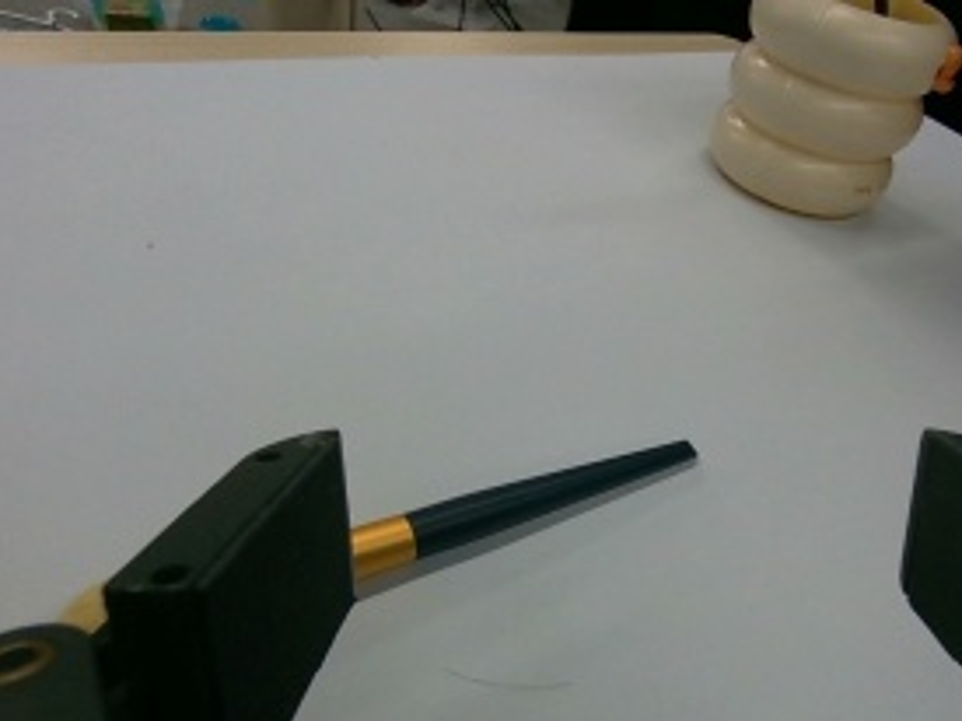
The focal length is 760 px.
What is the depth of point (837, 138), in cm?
37.3
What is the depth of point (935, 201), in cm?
46.7
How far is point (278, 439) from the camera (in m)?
0.225
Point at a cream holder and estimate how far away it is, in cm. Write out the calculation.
Position in the image: (834, 71)
Endpoints: (737, 65), (919, 126)
Apparent size = √((919 − 737)² + (126 − 65)²) = 192 px
Physical size ≈ 9.7 cm
Depth = focal length × physical size ÷ apparent size = 760 × 9.7 ÷ 192 = 38.4 cm
